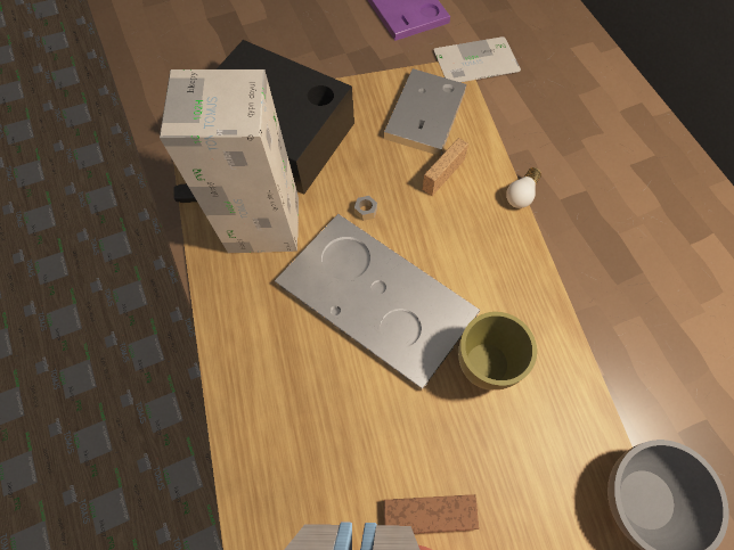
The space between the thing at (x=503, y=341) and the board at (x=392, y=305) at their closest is 8 millimetres.
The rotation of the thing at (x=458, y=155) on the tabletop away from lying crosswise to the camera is 51 degrees.
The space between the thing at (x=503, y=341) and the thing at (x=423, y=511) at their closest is 79 millimetres.
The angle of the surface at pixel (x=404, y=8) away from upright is 90 degrees.
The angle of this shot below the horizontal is 64 degrees.
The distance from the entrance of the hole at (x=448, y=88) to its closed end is 5 millimetres.
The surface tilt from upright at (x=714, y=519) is 7 degrees.
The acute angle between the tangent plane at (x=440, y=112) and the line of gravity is 90 degrees.
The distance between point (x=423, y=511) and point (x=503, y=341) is 148 millimetres.
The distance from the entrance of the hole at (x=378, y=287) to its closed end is 3 millimetres.
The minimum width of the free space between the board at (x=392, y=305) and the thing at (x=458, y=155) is 74 millimetres.
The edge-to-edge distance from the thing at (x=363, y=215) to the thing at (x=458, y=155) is 49 millimetres.
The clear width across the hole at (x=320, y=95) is 24 millimetres.
